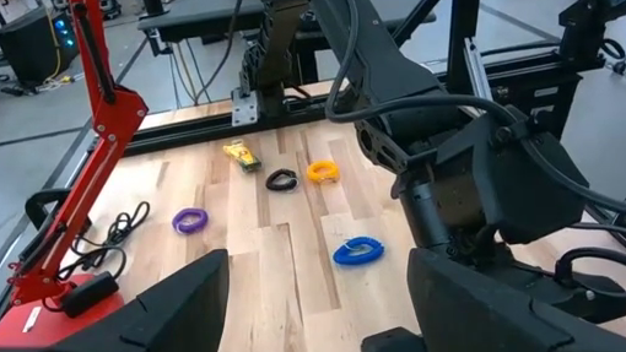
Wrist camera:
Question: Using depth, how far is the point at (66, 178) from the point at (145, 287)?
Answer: 255.5 cm

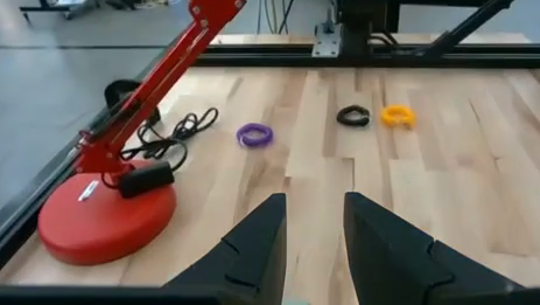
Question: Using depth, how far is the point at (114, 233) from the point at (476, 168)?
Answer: 42.7 cm

